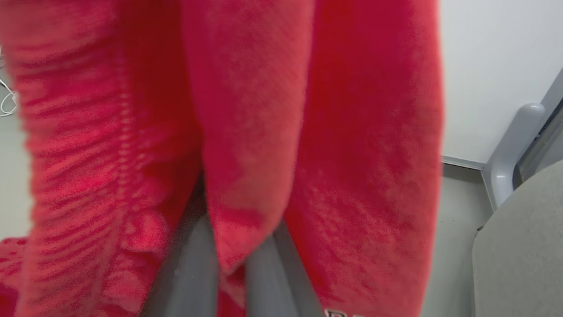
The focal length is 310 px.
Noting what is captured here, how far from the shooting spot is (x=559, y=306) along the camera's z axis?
1.020 feet

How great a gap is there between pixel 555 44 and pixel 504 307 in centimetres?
42.3

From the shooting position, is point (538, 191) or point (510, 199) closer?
point (538, 191)

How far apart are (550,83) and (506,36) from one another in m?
0.12

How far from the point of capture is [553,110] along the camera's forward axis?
60.6cm

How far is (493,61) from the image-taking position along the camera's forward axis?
0.57 meters

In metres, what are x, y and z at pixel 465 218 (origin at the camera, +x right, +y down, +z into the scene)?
(0.384, 0.124, 0.713)

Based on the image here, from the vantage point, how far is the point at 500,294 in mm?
408

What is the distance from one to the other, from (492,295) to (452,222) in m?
0.30

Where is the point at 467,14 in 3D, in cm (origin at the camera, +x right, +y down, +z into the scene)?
(30.4, -23.8, 52.4)

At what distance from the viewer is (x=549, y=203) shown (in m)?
0.39

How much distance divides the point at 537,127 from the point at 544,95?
0.07m

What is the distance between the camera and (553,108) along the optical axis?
0.60m

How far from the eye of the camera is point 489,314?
0.41 meters

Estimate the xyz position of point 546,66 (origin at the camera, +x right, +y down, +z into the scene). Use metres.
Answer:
(0.445, -0.156, 0.552)

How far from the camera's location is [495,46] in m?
0.55

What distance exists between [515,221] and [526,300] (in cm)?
10.8

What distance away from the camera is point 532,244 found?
0.38 meters

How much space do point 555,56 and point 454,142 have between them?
22.6 centimetres
